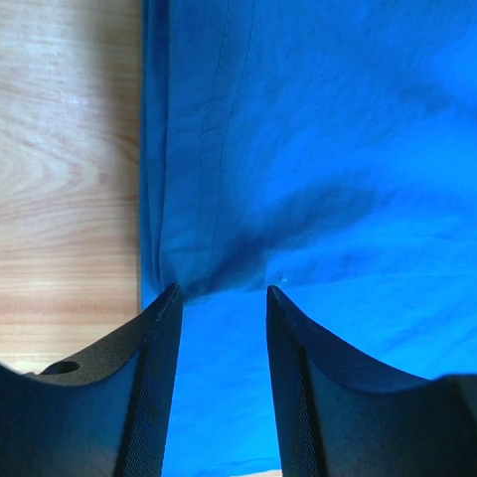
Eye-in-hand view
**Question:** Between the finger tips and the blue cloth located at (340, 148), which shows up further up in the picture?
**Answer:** the blue cloth located at (340, 148)

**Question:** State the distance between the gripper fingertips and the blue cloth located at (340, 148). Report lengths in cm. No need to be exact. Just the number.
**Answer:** 7

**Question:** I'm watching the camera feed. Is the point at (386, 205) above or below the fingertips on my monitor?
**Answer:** above

